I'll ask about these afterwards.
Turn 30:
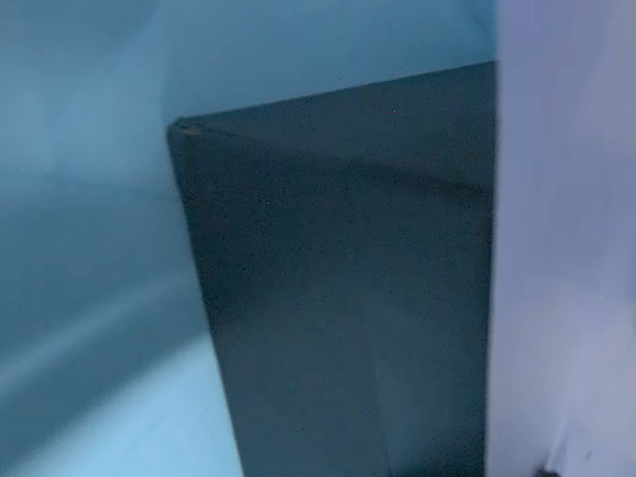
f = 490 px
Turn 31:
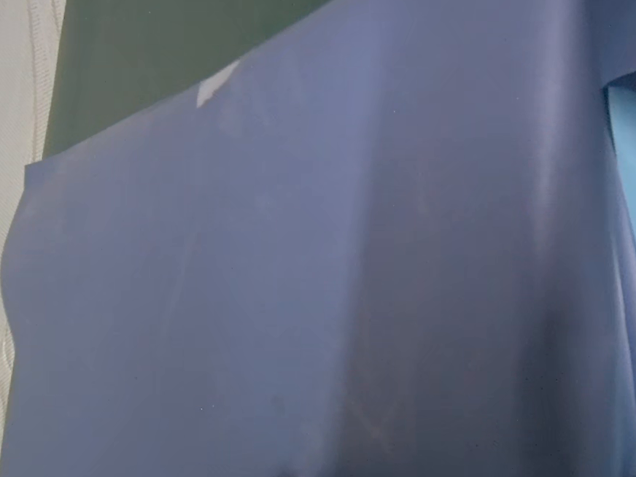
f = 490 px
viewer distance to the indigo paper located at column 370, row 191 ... 9.2 cm
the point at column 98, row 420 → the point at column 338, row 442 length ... 9.8 cm
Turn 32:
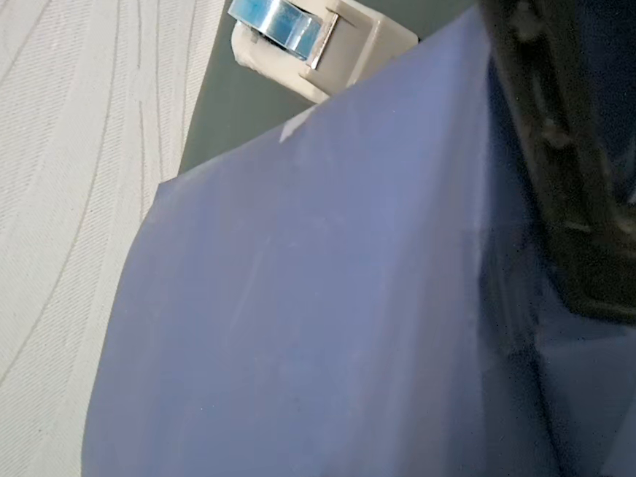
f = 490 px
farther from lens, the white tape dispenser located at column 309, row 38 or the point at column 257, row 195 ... The white tape dispenser located at column 309, row 38
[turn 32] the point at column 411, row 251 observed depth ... 8.6 cm
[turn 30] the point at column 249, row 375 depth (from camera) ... 10.9 cm
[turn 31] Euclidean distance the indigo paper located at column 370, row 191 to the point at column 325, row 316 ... 2.4 cm
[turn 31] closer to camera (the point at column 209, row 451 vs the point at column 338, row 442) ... The point at column 338, row 442
